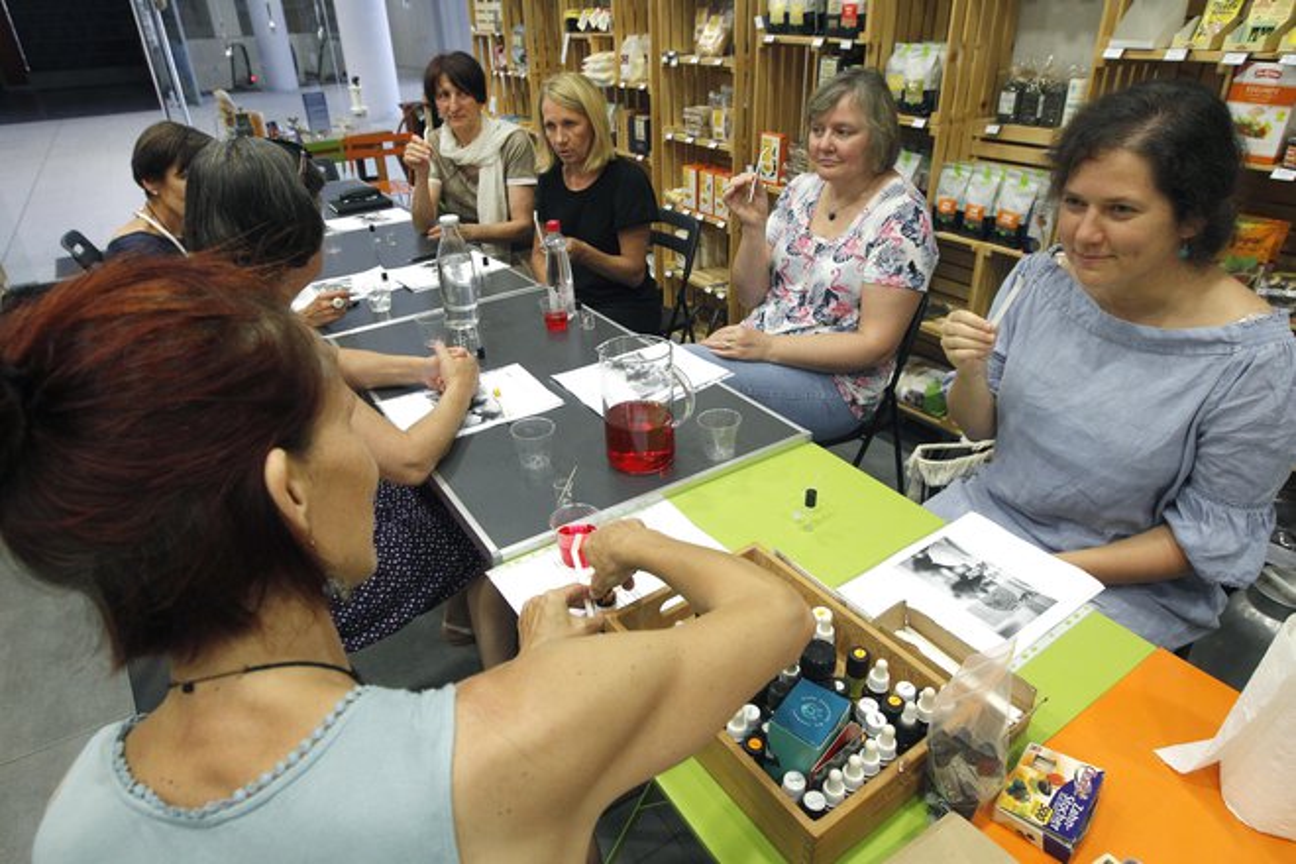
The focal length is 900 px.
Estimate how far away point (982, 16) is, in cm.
191.9
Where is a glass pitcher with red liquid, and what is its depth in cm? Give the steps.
Location: (641, 403)
Edge pixels: (639, 336), (645, 472)
Size in pixels = √((645 − 639)² + (472 − 336)²) = 136 px
Real size ≈ 19.4 cm
Depth = focal length × real size ÷ size in pixels = 900 × 19.4 ÷ 136 = 128.4 cm
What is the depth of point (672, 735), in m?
0.696
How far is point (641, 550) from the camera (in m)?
0.882
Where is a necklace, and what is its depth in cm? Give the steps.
Location: (264, 668)
Edge pixels: (167, 682), (358, 672)
Size in pixels = √((358 − 167)² + (682 − 672)²) = 191 px
Real size ≈ 14.3 cm
Depth = focal length × real size ÷ size in pixels = 900 × 14.3 ÷ 191 = 67.4 cm
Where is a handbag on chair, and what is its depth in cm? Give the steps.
Location: (943, 466)
Edge pixels: (906, 482), (992, 444)
Size in pixels = √((992 − 906)² + (482 − 444)²) = 94 px
Real size ≈ 15.5 cm
Depth = focal length × real size ÷ size in pixels = 900 × 15.5 ÷ 94 = 148.4 cm
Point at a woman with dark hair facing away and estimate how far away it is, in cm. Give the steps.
Location: (407, 511)
Edge pixels: (234, 142), (486, 664)
Size in pixels = √((486 − 234)² + (664 − 142)²) = 580 px
Real size ≈ 87.2 cm
Depth = focal length × real size ÷ size in pixels = 900 × 87.2 ÷ 580 = 135.3 cm
